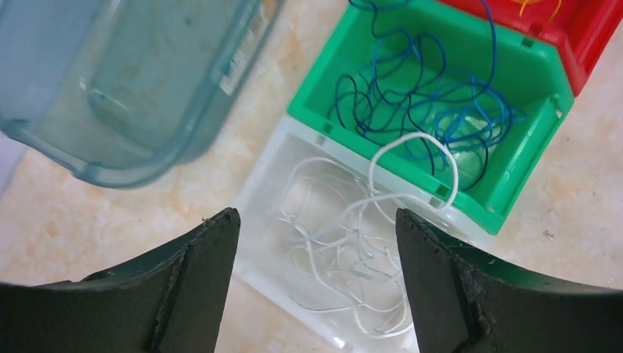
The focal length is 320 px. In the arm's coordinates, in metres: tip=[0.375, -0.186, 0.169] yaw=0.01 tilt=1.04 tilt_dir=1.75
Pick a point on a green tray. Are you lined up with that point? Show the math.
Green tray: pixel (530, 80)
Spot straight below the gripper: (361, 220)
Gap right in the picture ≈ 0.130 m
Gap up in the picture ≈ 0.098 m
Picture right, in the arm's axes = (cos(yaw), sin(yaw)) = (cos(0.01), sin(0.01)) = (1.000, 0.010)
Picture up, in the arm's axes = (-sin(yaw), cos(yaw)) = (-0.010, 1.000)
Move = gap right × picture right + gap up × picture up = 0.130 × (1.000, 0.010) + 0.098 × (-0.010, 1.000) = (0.129, 0.099) m
Target = tip + move = (0.375, -0.186) + (0.129, 0.099) = (0.504, -0.087) m
Length of the move = √(0.129² + 0.099²) = 0.163 m
Lined up (within 0.02 m)? 0.163 ≥ 0.02, so no
